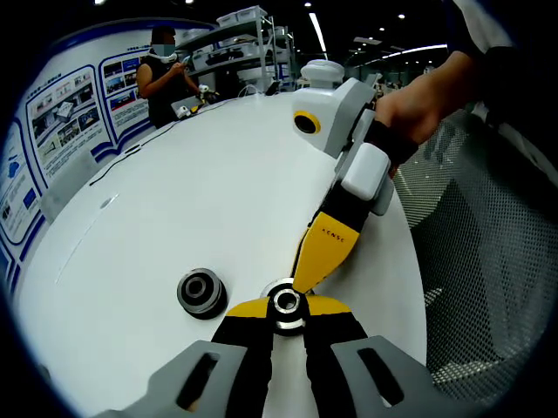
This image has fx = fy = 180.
Relative to the camera, the wheel located at x=287, y=303 sits at a depth of 13 cm.
Judging by eye, point x=396, y=228 is 18 cm from the camera.
The distance from the camera to point x=418, y=275 is 14 cm.
Along the camera's viewing axis, point x=292, y=312 is 12 cm out.
From where the picture was taken, point x=351, y=293 is about 14 cm away.
Along the camera's viewing axis, point x=374, y=190 is 10 cm out.
Of point x=289, y=207 and point x=299, y=58, the more distant from the viewpoint is point x=299, y=58.
Between point x=292, y=312 and point x=396, y=228, the distance is 15 cm.
